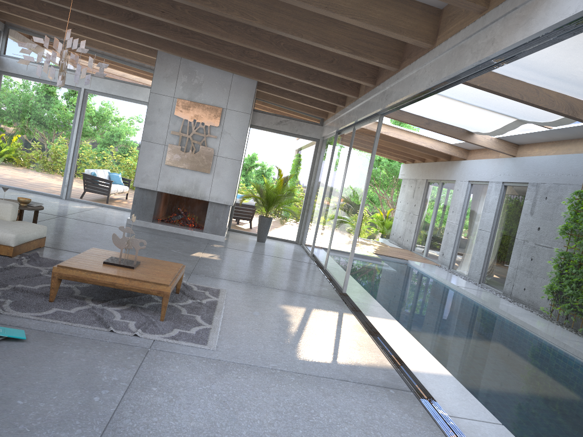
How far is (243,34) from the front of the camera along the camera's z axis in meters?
7.26

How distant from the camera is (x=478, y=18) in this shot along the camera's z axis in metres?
4.15

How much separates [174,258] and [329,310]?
2.70 m

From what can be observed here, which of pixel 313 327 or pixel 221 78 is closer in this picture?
pixel 313 327

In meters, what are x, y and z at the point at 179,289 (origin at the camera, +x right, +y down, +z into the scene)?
(-1.26, 0.80, 5.65)

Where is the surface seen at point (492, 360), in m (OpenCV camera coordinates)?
(2.32, 1.64, 5.84)

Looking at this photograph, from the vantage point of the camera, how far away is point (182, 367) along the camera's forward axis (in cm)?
370

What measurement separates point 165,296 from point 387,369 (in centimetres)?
211

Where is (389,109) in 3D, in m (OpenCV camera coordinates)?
(1.34, -1.49, 6.89)

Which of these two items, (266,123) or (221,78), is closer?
(221,78)

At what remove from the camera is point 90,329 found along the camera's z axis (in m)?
4.08

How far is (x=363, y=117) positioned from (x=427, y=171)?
945 centimetres

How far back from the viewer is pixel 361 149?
833cm

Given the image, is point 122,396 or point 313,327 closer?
point 122,396

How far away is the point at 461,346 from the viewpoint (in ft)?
20.3

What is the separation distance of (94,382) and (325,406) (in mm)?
1548

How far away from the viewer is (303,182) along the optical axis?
498 inches

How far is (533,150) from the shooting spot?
11.0 metres

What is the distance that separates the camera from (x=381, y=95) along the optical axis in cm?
710

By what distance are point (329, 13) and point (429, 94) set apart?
139 cm

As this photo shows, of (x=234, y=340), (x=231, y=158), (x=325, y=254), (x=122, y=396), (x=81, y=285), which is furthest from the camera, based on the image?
(x=231, y=158)

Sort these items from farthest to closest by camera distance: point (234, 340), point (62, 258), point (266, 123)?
point (266, 123) → point (62, 258) → point (234, 340)

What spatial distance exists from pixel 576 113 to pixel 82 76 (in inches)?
261
